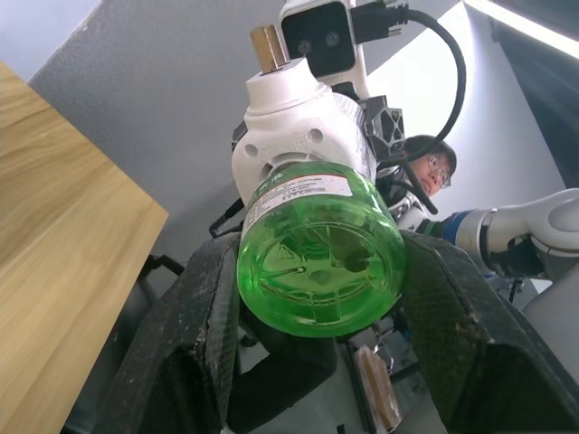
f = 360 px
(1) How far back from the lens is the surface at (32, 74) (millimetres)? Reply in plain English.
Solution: The distance from the camera to the surface at (32, 74) is 648 millimetres.
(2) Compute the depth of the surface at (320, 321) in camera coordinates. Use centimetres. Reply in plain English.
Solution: The range from the camera to the surface at (320, 321) is 9.8 centimetres.
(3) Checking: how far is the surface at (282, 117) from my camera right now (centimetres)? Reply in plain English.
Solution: Looking through the camera, the surface at (282, 117) is about 12.4 centimetres away.
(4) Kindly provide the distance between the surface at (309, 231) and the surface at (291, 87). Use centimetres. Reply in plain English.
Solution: Going straight from the surface at (309, 231) to the surface at (291, 87) covers 6.0 centimetres.
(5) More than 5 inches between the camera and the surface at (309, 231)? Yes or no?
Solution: no
